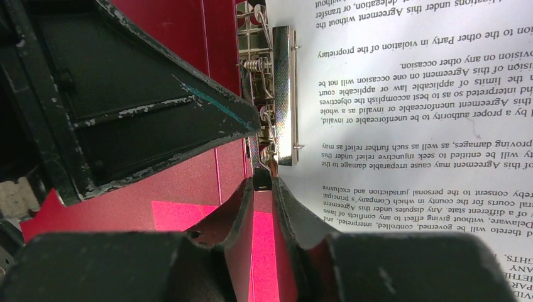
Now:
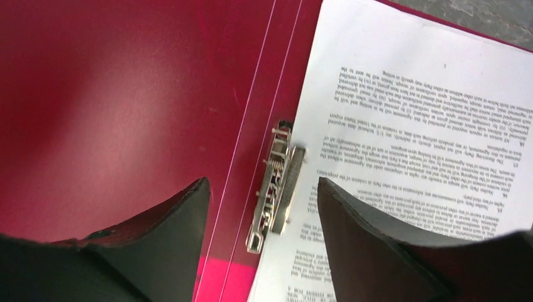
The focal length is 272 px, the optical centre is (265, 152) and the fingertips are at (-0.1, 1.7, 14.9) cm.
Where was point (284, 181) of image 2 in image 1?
[275, 83]
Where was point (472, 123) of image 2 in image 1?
out of view
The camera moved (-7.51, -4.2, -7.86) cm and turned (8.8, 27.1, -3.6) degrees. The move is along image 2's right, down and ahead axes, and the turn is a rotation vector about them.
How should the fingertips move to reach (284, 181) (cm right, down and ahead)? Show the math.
Match in image 1: (275, 83)
Lens distortion: small
With the camera's turn undone = (275, 83) rotated by (-8.8, -27.1, 3.6) degrees = (143, 119)
Shift in x = 143 - 284 = -141 px
Pixels from centre = 143 - 265 = -122 px
Depth = (focal length × move right - pixels from centre × move ahead) / shift = (272 × (-7.51) - (-122) × (-7.86)) / (-141) = (-2042.72 - 958.92) / (-141) = -3001.64 / (-141) = 21.3 cm
Right of the camera = (x - centre x) × depth / focal length = (284 - 265) × 21.3 / 272 = 1.5 cm
Down from the camera = (y - centre y) × depth / focal length = (181 - 152) × 21.3 / 272 = 2.3 cm
From the fingertips = (right, down, depth) - fingertips = (1.5, 2.3, 21.3) - (-0.1, 1.7, 14.9) = (1.6, 0.6, 6.4) cm
Between the fingers? no
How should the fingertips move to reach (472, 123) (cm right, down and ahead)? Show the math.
Match in image 1: out of view, so can't triangulate
Estimated depth ≈ 21.5 cm
Right of the camera ≈ 16.6 cm
Down from the camera ≈ -2.3 cm
From the fingertips = (right, down, depth) - fingertips = (16.6, -2.3, 21.5) - (-0.1, 1.7, 14.9) = (16.7, -4.0, 6.6) cm
Between the fingers? no
